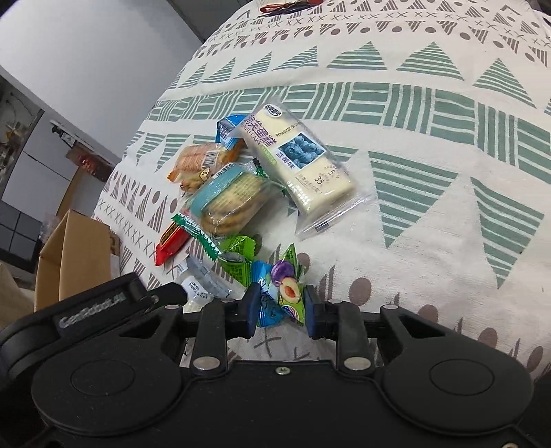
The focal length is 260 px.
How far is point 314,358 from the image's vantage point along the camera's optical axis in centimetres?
15.1

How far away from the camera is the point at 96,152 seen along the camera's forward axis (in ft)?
4.03

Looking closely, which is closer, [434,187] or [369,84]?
[434,187]

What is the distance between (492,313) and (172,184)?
1.141 feet

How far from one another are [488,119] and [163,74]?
5.270 feet

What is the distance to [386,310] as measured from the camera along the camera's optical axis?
0.09 meters

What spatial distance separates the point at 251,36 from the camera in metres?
0.40

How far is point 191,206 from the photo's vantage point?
0.19 metres

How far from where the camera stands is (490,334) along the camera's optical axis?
105 millimetres

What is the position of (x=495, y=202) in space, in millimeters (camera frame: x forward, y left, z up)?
(135, -149, 17)

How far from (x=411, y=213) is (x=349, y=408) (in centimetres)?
14.7

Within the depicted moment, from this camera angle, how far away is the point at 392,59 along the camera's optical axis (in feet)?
0.72

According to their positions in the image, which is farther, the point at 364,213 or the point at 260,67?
the point at 260,67

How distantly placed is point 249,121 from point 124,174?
1.015 feet

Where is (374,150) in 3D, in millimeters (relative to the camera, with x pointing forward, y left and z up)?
(192, -74, 61)

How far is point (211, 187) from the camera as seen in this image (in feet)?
0.63

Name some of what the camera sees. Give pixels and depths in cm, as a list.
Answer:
- blueberry cake bar (300,157): 19.1 cm
- round biscuit pack (229,202): 18.4 cm
- small blue-and-green plum candy packet (281,293): 12.7 cm

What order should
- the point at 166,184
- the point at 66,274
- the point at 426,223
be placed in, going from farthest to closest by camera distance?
the point at 166,184
the point at 66,274
the point at 426,223
